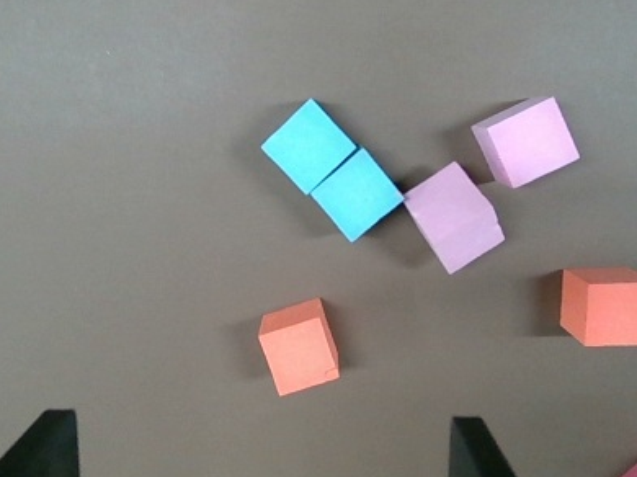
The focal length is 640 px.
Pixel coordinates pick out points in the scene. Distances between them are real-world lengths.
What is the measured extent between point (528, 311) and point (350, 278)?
18.2cm

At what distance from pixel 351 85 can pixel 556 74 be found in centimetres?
19.3

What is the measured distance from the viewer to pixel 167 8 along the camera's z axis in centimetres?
57.6

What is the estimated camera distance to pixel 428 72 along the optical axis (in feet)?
1.944

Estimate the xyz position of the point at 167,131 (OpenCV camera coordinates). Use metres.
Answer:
(-0.145, -0.103, 0.600)

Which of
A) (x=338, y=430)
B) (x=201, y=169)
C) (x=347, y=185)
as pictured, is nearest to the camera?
(x=347, y=185)

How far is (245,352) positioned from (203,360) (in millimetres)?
44

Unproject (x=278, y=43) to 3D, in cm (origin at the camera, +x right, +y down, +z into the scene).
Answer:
(-3.8, -18.3, 58.5)

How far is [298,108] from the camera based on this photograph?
598 mm

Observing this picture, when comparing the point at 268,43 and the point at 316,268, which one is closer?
the point at 268,43

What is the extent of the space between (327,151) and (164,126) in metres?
0.166

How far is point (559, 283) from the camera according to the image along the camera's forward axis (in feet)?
2.088

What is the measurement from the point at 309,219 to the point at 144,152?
172 mm

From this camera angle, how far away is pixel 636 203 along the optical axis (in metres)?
0.621

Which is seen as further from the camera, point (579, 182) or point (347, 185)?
point (579, 182)

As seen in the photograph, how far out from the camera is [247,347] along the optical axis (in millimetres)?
645

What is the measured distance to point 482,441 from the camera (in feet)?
0.456

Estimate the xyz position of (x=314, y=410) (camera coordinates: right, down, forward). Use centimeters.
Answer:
(-0.5, 17.7, 66.1)

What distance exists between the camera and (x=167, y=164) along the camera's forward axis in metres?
0.606

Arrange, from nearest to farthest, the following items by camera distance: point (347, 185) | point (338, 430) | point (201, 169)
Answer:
1. point (347, 185)
2. point (201, 169)
3. point (338, 430)

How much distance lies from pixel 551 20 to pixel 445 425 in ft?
1.357

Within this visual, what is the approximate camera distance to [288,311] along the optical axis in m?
0.626

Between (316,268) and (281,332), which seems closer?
(281,332)
